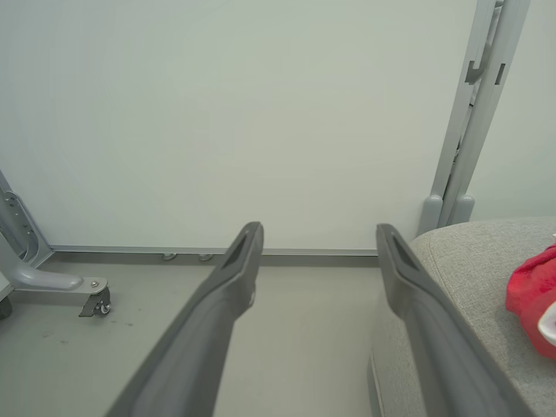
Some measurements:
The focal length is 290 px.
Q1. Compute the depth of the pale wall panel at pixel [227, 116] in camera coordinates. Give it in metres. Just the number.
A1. 0.545

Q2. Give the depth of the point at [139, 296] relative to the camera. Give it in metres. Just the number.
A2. 0.718

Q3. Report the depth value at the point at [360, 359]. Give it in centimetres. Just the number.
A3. 53.0

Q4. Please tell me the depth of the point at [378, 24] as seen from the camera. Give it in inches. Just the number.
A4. 17.2

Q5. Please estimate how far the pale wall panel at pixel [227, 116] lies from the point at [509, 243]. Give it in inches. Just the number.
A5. 19.1

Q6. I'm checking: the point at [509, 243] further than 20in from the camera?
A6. no

